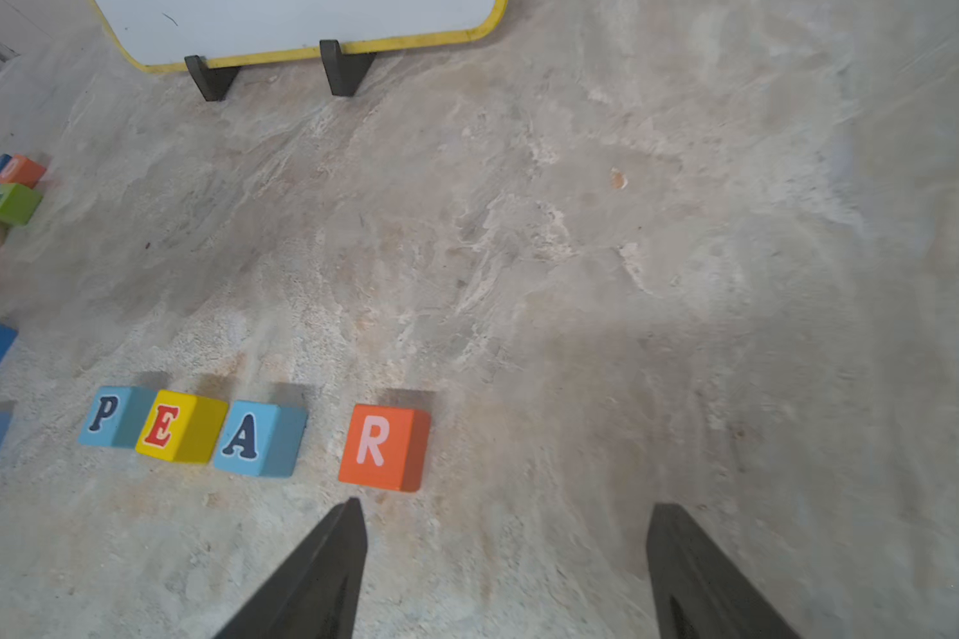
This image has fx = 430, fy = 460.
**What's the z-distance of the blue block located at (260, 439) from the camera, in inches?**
Around 7.7 inches.

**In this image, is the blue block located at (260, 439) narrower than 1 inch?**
No.

